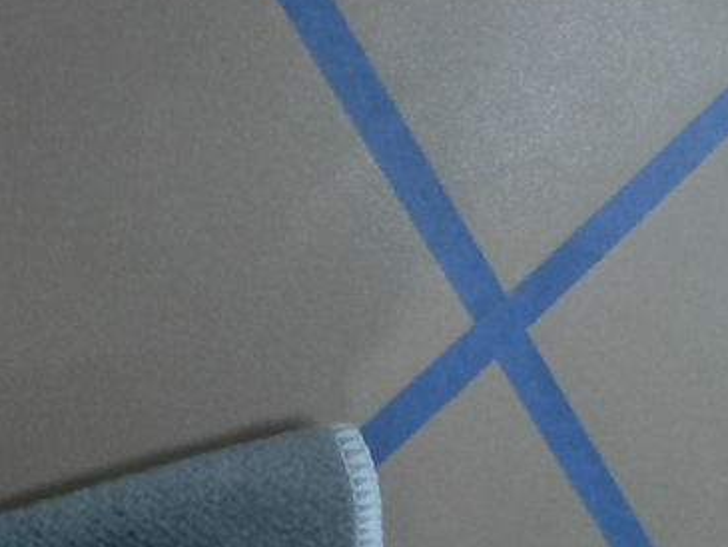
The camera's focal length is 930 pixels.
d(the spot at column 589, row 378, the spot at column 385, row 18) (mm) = 98
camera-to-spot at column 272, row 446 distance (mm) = 184
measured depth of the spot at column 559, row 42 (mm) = 210
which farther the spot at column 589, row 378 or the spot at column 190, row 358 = spot at column 589, row 378
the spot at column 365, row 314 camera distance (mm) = 196
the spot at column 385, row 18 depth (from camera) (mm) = 189
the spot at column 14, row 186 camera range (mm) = 160
